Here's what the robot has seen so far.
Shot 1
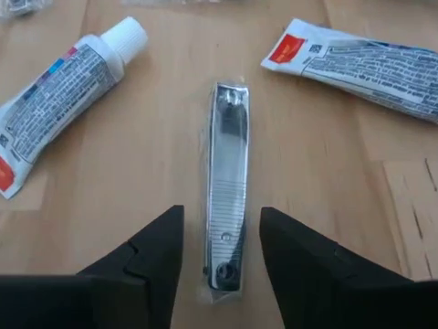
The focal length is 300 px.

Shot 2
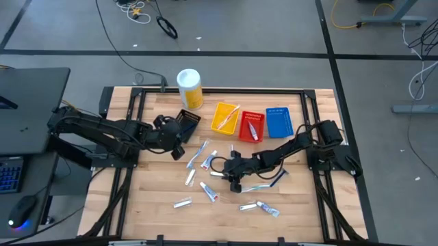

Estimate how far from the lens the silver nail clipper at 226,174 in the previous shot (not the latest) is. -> 0.115 m
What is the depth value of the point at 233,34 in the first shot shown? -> 0.157 m
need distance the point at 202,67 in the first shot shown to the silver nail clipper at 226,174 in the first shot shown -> 0.063 m
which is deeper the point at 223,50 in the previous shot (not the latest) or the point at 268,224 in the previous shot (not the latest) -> the point at 223,50 in the previous shot (not the latest)
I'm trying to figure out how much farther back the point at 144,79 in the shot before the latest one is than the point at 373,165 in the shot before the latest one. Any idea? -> 0.026 m
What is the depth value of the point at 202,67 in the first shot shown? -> 0.148 m
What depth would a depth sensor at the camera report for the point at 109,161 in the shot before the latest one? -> 0.128 m
